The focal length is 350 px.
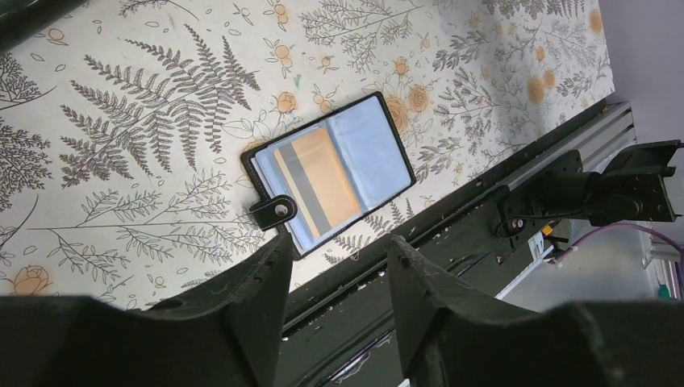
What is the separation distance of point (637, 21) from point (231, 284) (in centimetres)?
76.0

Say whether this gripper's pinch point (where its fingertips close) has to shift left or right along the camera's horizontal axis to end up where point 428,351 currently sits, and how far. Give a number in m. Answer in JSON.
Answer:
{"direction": "right", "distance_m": 0.021}

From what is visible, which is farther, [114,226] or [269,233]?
[269,233]

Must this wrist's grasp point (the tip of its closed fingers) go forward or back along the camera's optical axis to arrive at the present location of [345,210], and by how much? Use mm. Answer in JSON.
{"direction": "forward", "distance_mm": 174}

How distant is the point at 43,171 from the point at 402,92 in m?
0.309

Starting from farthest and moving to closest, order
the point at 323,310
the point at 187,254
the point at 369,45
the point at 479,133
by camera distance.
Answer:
1. the point at 479,133
2. the point at 369,45
3. the point at 323,310
4. the point at 187,254

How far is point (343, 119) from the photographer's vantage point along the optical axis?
1.056ft

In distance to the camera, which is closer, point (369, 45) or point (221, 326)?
point (221, 326)

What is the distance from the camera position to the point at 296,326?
31.2cm

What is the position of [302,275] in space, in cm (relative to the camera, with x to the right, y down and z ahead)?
(-3.7, 7.0, 31.2)

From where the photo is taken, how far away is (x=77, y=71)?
23.0 cm

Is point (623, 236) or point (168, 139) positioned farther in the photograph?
point (623, 236)

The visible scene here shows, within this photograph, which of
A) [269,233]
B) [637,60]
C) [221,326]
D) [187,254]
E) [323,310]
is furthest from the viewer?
[637,60]

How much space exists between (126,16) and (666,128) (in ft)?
2.637

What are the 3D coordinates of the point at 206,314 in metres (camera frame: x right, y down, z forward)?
(-0.024, 0.020, 0.060)

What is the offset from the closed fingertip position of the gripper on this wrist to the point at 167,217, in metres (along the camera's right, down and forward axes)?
(-0.129, -0.004, 0.108)

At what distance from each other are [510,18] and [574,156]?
0.744ft

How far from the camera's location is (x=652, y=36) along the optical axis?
559mm

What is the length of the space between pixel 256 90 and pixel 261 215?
0.106 metres

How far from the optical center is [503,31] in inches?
17.73

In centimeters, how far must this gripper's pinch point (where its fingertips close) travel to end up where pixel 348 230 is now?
18.8

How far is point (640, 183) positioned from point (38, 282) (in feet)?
1.756

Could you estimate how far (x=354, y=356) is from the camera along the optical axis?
338 millimetres

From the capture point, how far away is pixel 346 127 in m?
0.324

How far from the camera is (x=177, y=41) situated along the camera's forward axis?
26.0 centimetres

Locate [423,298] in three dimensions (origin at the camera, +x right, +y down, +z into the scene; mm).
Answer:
(19, 24, 82)

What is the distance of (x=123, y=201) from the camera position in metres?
0.244
